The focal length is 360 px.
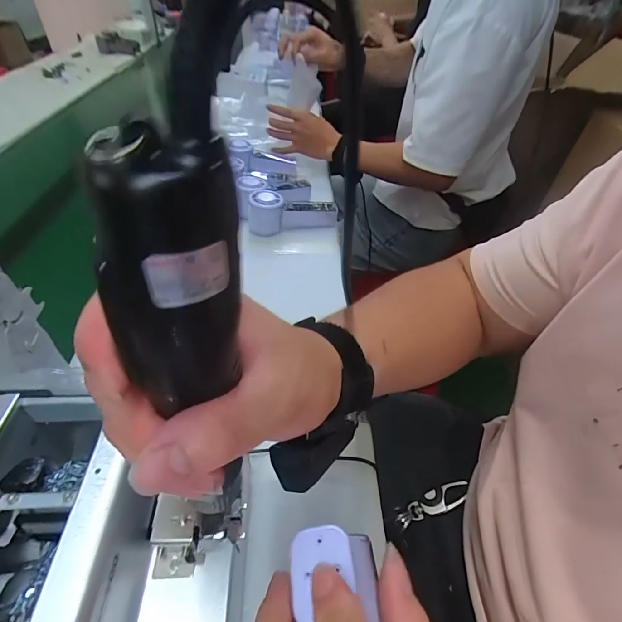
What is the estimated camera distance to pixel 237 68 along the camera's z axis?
1.03 m

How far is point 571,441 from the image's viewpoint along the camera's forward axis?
0.24 meters

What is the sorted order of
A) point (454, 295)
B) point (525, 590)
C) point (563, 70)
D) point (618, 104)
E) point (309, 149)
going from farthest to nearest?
1. point (563, 70)
2. point (618, 104)
3. point (309, 149)
4. point (454, 295)
5. point (525, 590)

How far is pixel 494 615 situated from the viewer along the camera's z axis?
0.914ft

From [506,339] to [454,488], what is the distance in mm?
170

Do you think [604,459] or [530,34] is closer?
[604,459]

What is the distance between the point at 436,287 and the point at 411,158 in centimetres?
38.6

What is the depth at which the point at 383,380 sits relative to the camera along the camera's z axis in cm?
31.6

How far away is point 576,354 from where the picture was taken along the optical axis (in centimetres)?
23.2

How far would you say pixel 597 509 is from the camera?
21.8 centimetres

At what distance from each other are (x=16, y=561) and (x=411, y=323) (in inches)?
13.76

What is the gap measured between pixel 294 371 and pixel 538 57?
0.69 meters

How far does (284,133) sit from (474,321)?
2.119ft

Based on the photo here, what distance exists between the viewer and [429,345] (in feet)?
1.07

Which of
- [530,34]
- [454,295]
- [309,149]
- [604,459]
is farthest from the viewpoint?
[309,149]

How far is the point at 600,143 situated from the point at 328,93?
764mm

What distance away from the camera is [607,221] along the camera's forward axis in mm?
221

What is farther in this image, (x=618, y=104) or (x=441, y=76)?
(x=618, y=104)

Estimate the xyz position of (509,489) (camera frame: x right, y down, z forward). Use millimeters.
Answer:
(153, 137, 278)

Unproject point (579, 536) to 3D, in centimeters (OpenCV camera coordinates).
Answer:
(16.5, 13.9, 22.2)

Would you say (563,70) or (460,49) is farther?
(563,70)

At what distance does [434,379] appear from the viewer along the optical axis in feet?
1.06

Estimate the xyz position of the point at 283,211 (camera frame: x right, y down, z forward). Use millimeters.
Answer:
(-47, -168, 612)
